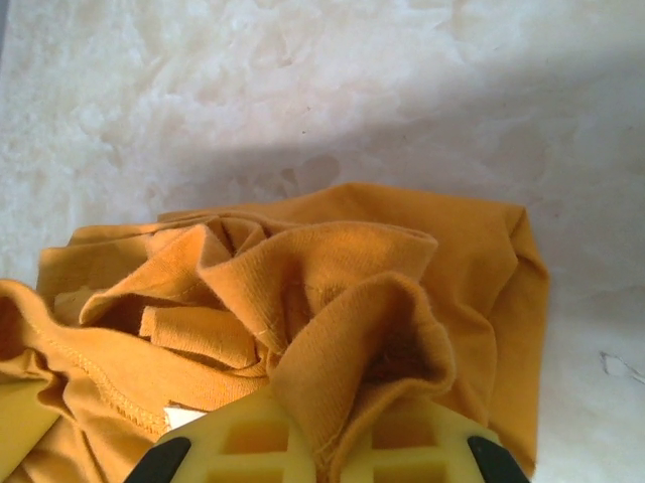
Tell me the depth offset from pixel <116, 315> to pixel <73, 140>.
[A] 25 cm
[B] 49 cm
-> [A]
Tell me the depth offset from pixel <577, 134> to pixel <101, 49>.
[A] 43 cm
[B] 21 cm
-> [B]
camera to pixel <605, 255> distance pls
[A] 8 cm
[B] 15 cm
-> [B]
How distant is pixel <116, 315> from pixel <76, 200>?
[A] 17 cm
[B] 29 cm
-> [B]
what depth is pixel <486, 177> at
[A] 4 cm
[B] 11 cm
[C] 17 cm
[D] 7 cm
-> [C]
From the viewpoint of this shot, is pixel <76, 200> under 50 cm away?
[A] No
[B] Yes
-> [B]
